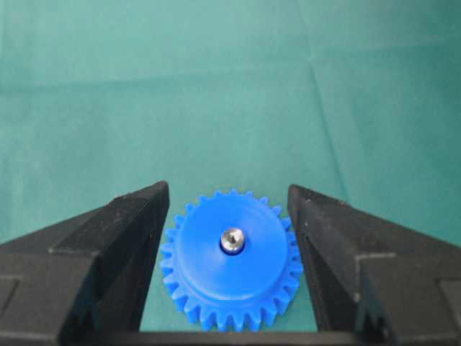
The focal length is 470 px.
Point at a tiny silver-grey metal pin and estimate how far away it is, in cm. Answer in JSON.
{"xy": [232, 238], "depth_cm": 24.7}
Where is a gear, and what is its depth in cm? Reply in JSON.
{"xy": [232, 256], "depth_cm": 24.6}
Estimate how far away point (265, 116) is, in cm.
34.2
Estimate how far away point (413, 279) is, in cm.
8.5
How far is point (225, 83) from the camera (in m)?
0.36
